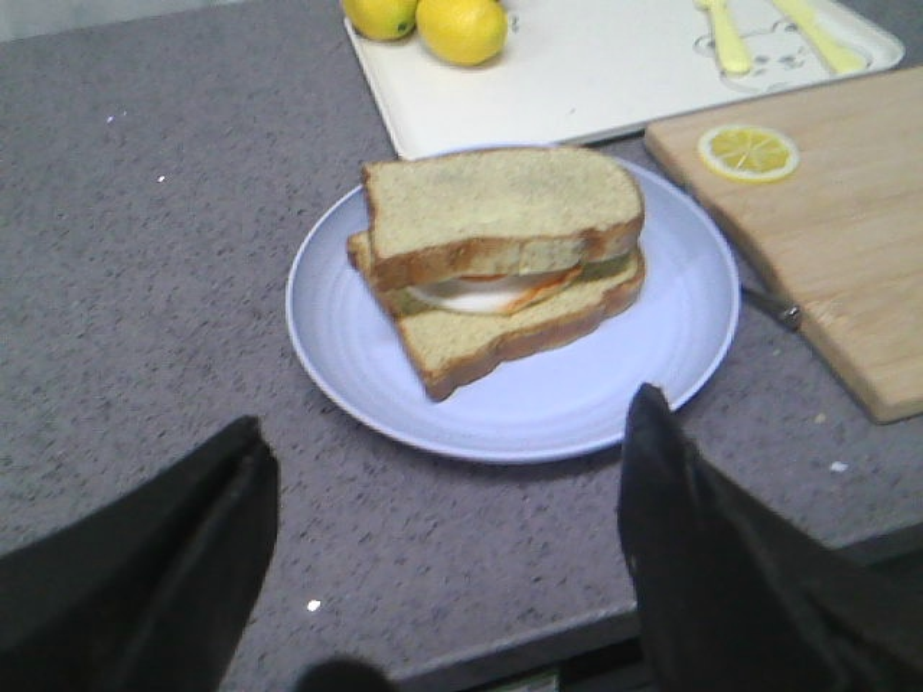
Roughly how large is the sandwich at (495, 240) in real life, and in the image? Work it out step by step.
Actual size: about 15.0 cm
Opposite edges: (373, 296), (632, 179)
Size in pixels = sqrt((632 - 373)^2 + (296 - 179)^2) = 284 px
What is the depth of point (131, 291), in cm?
41.6
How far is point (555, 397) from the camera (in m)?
0.342
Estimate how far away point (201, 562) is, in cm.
8.4
